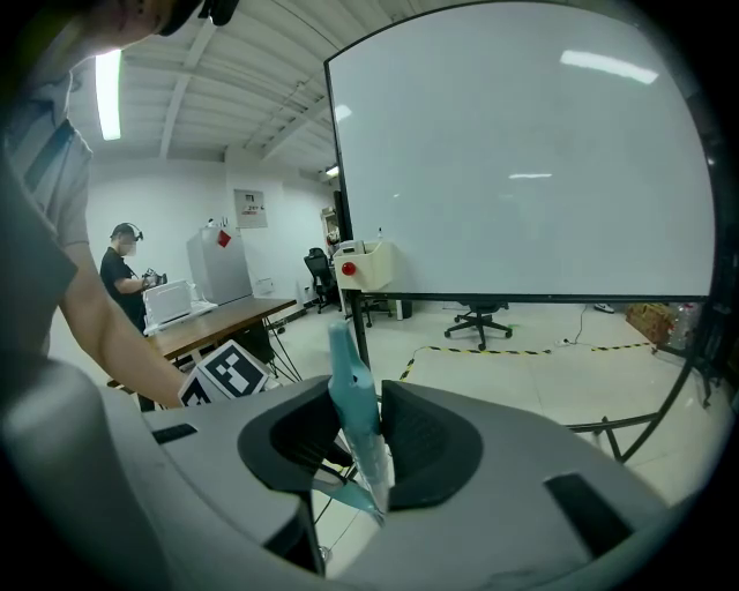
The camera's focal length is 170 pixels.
lens-to-surface at x=487, y=368 distance ... 108.4 centimeters.
farther from camera (the surface at x=293, y=150 vs the surface at x=432, y=247) ... The surface at x=293, y=150.
range to the surface at x=249, y=367 ... 16.3 centimeters.
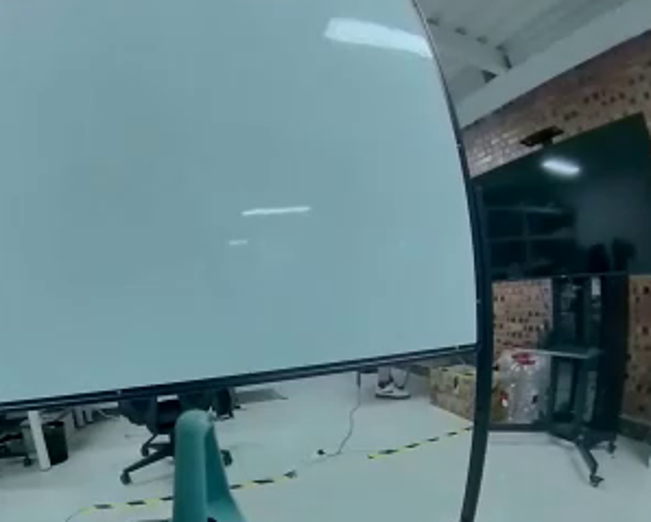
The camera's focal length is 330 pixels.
lens-to-surface at x=261, y=84 distance ... 56.2 centimeters.
farther from camera (the surface at x=81, y=335 vs the surface at x=169, y=64) ... The surface at x=169, y=64.
range to the surface at x=212, y=274 ... 48.3 centimeters.
